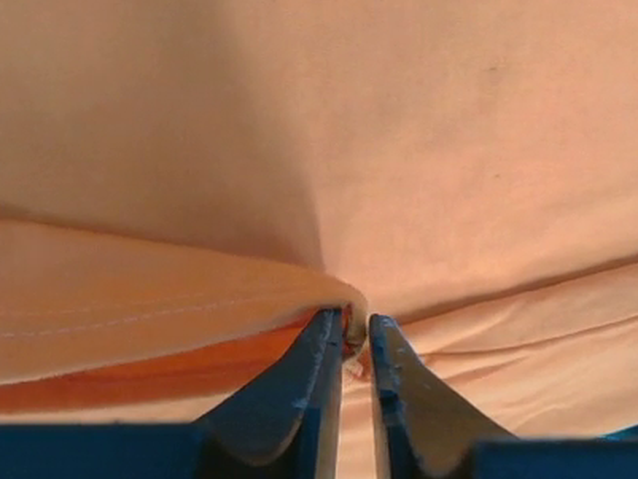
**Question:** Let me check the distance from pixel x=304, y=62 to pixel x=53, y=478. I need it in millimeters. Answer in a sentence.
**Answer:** A straight line from pixel x=304, y=62 to pixel x=53, y=478 would be 137 millimetres long.

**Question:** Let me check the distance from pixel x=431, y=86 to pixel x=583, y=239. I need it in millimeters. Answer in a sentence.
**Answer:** A straight line from pixel x=431, y=86 to pixel x=583, y=239 would be 93 millimetres long.

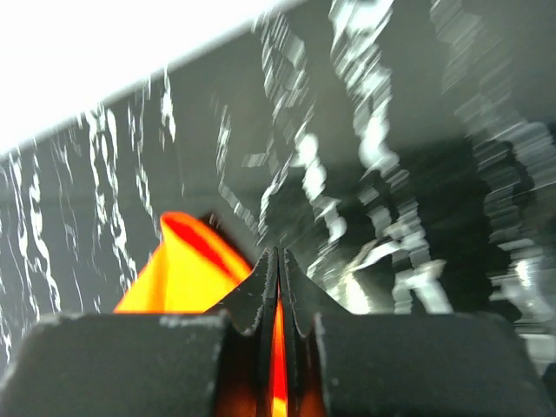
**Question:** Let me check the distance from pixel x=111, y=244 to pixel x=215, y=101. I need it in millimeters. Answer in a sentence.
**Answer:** A straight line from pixel x=111, y=244 to pixel x=215, y=101 would be 150 millimetres long.

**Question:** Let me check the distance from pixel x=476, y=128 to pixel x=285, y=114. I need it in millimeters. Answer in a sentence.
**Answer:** A straight line from pixel x=476, y=128 to pixel x=285, y=114 would be 88 millimetres long.

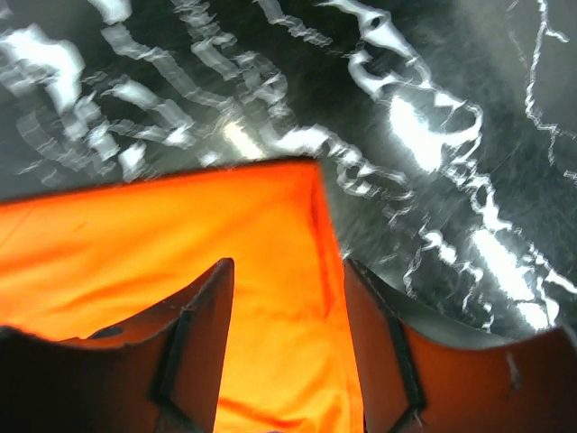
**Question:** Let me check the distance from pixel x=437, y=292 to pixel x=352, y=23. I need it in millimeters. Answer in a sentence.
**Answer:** A straight line from pixel x=437, y=292 to pixel x=352, y=23 would be 174 millimetres long.

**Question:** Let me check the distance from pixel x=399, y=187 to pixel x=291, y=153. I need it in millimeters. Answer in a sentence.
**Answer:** A straight line from pixel x=399, y=187 to pixel x=291, y=153 would be 62 millimetres long.

